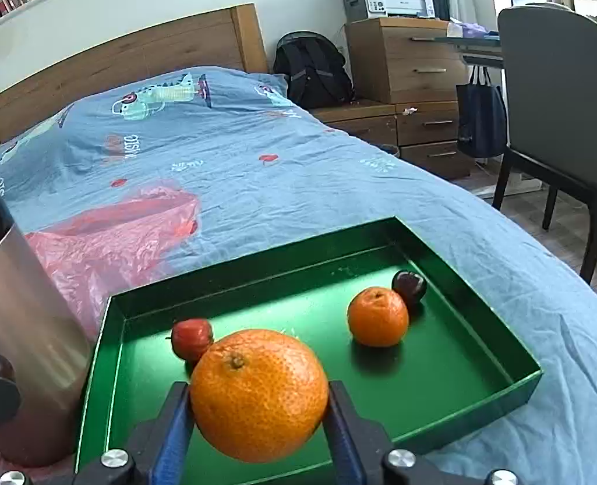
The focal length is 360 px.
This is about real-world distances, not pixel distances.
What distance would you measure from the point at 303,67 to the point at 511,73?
98.9 centimetres

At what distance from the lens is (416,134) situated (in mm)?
1623

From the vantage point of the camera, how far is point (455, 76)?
60.71 inches

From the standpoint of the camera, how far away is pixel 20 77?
1.29 metres

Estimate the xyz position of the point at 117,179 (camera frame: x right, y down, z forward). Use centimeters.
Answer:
(-44.7, -17.4, 81.2)

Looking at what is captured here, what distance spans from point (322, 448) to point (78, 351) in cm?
19.3

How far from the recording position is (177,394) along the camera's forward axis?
99mm

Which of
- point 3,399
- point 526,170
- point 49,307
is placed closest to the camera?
point 3,399

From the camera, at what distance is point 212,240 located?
0.43 meters

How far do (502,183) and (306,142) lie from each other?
26.64 inches

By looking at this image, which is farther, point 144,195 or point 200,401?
point 144,195

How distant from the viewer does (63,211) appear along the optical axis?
0.68 metres

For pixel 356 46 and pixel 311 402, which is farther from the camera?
pixel 356 46

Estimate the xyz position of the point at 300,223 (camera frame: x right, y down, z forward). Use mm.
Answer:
(2, -23, 436)

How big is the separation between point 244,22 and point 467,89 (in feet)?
3.46

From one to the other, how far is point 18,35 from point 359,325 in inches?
82.37

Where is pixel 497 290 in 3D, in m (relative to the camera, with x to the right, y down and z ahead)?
(0.173, 0.035, 0.273)

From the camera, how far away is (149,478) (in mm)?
62

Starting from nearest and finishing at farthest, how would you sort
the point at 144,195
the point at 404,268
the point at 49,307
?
the point at 49,307 < the point at 404,268 < the point at 144,195

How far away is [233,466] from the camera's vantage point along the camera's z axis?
0.607 ft

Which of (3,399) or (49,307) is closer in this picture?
(3,399)

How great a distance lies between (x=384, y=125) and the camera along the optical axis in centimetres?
158.2

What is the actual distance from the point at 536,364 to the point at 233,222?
38.5 cm
